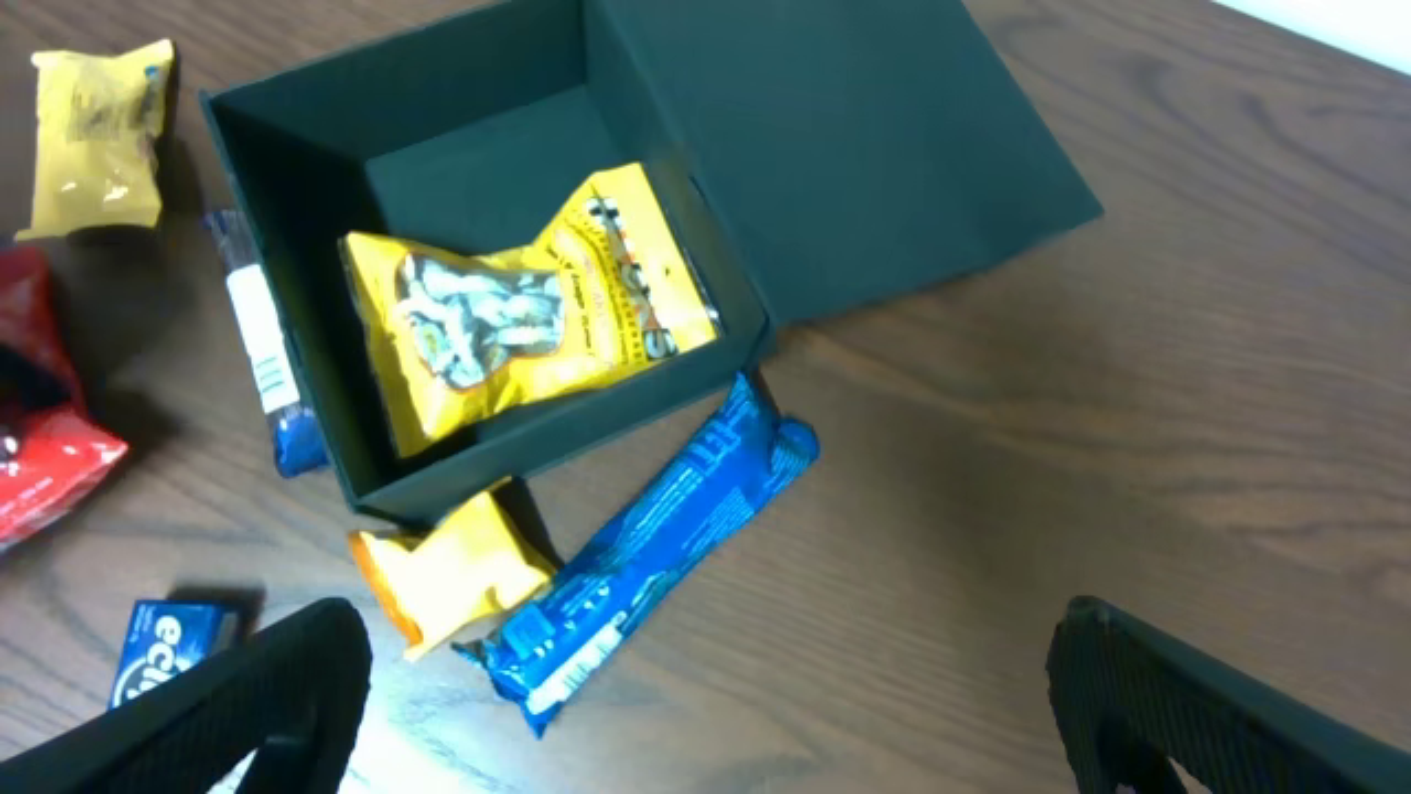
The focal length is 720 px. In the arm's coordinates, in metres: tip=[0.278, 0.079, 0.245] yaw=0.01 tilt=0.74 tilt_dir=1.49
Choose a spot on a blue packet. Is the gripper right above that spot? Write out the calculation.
Blue packet: pixel (752, 451)
Spot straight below the gripper: (653, 629)
Error right in the image ~ 0.041 m
Error up in the image ~ 0.077 m
Image right, in the arm's axes = (cos(yaw), sin(yaw)) = (cos(0.01), sin(0.01)) = (1.000, 0.010)
Image up, in the arm's axes = (-sin(yaw), cos(yaw)) = (-0.010, 1.000)
Move = error right * image right + error up * image up = 0.041 * (1.000, 0.010) + 0.077 * (-0.010, 1.000) = (0.040, 0.077) m
Goal = tip + move = (0.278, 0.079) + (0.040, 0.077) = (0.318, 0.156) m
Distance to move = sqrt(0.040**2 + 0.077**2) = 0.087 m
Lined up (within 0.02 m)? 0.087 >= 0.02, so no
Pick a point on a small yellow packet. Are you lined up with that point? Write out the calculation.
Small yellow packet: pixel (457, 576)
Spot straight below the gripper: (653, 629)
Error right in the image ~ -0.085 m
Error up in the image ~ 0.021 m
Image right, in the arm's axes = (cos(yaw), sin(yaw)) = (cos(0.01), sin(0.01)) = (1.000, 0.010)
Image up, in the arm's axes = (-sin(yaw), cos(yaw)) = (-0.010, 1.000)
Move = error right * image right + error up * image up = -0.085 * (1.000, 0.010) + 0.021 * (-0.010, 1.000) = (-0.085, 0.020) m
Goal = tip + move = (0.278, 0.079) + (-0.085, 0.020) = (0.193, 0.099) m
Distance to move = sqrt((-0.085)**2 + 0.020**2) = 0.087 m
Lined up (within 0.02 m)? 0.087 >= 0.02, so no
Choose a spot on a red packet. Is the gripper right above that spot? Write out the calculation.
Red packet: pixel (60, 453)
Spot straight below the gripper: (653, 629)
Error right in the image ~ -0.249 m
Error up in the image ~ 0.066 m
Image right, in the arm's axes = (cos(yaw), sin(yaw)) = (cos(0.01), sin(0.01)) = (1.000, 0.010)
Image up, in the arm's axes = (-sin(yaw), cos(yaw)) = (-0.010, 1.000)
Move = error right * image right + error up * image up = -0.249 * (1.000, 0.010) + 0.066 * (-0.010, 1.000) = (-0.250, 0.064) m
Goal = tip + move = (0.278, 0.079) + (-0.250, 0.064) = (0.028, 0.143) m
Distance to move = sqrt((-0.250)**2 + 0.064**2) = 0.258 m
Lined up (within 0.02 m)? 0.258 >= 0.02, so no
